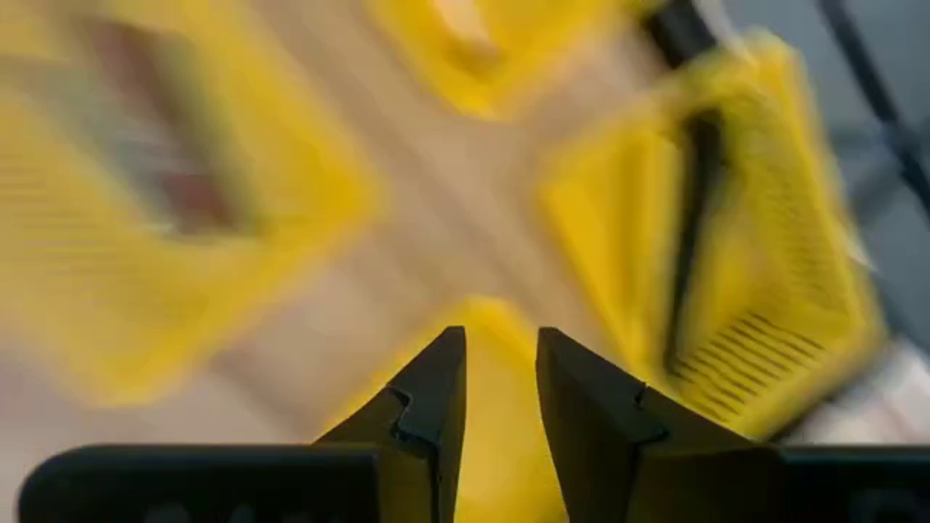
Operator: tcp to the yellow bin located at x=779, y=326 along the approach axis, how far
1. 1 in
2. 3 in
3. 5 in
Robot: 3.
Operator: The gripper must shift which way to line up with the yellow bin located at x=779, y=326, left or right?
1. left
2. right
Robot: 2.
